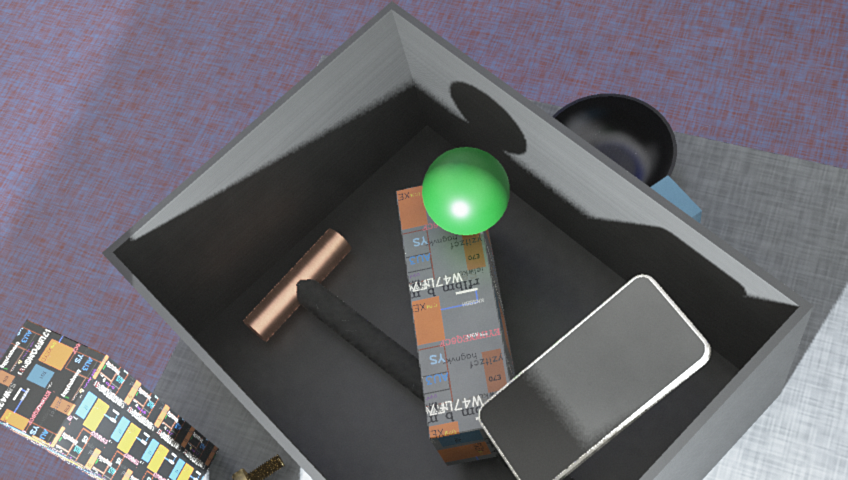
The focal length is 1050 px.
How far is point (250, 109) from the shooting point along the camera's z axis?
1.911 metres

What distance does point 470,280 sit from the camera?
0.802m

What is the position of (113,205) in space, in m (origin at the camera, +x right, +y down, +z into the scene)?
(-0.551, -0.061, 1.865)

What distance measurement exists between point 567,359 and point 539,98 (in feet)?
3.747

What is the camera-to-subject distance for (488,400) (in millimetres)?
742

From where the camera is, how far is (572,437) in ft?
2.314

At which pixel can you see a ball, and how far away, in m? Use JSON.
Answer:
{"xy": [465, 191], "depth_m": 0.768}

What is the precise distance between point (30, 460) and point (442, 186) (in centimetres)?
116.1

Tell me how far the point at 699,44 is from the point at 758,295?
3.912ft

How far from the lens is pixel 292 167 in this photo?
874 millimetres

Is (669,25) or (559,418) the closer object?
(559,418)

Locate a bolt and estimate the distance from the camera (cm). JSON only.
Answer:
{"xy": [261, 470], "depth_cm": 84.4}

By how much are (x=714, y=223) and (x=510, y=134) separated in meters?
0.198

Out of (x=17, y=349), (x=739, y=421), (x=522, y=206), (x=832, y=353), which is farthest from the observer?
(x=522, y=206)

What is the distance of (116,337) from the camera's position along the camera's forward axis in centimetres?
174.0

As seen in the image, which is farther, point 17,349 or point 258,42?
point 258,42

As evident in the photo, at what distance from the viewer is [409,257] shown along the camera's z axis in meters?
0.822

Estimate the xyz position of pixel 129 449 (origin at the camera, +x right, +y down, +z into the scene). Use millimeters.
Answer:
(-209, 149, 748)

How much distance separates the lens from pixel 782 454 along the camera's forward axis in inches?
31.27
